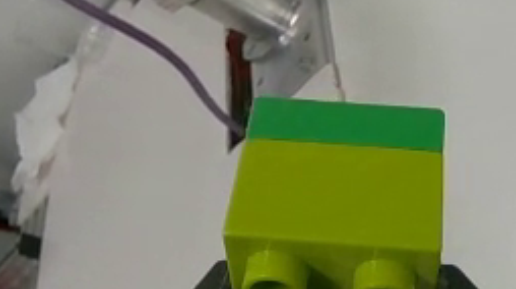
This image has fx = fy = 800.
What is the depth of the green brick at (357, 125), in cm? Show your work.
Real span ≈ 3.1 cm
Opposite edges: (251, 118), (444, 131)
Span in pixels = √((444 - 251)² + (131 - 118)²) = 193 px
Distance = focal length × real span / span in pixels = 800 × 3.1 / 193 = 12.8 cm
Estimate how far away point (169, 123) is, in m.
0.766
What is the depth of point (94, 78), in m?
0.996
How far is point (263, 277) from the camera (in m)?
0.113
